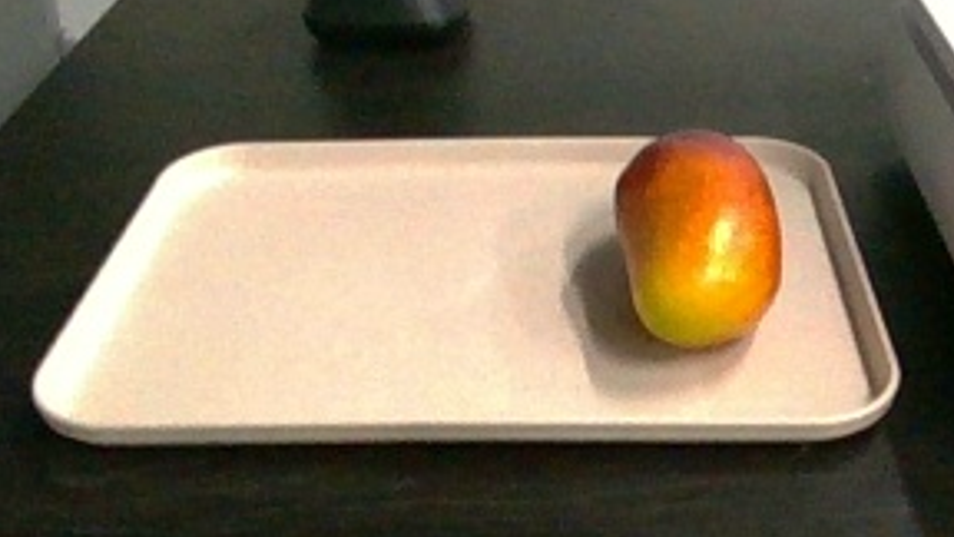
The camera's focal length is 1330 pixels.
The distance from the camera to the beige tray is 0.541m.
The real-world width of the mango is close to 0.057m.
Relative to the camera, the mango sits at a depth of 0.471m.
